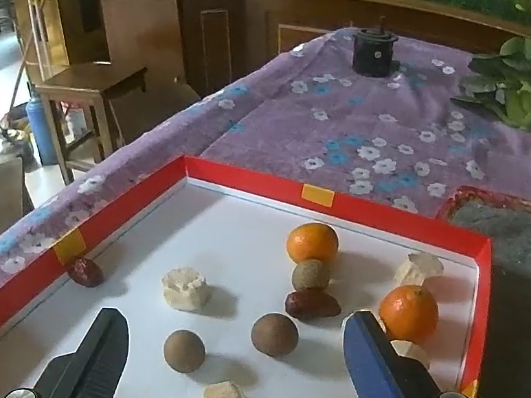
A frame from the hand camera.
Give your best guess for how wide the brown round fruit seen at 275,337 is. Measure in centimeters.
I'd put it at 2.4 centimeters.
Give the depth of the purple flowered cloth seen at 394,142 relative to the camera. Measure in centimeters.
It's 42.3 centimeters away.
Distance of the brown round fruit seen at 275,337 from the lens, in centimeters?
20.4 centimeters.
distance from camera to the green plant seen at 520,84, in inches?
Roughly 16.3 inches.
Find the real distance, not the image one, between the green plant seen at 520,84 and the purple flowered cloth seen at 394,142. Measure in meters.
Approximately 0.198 meters.
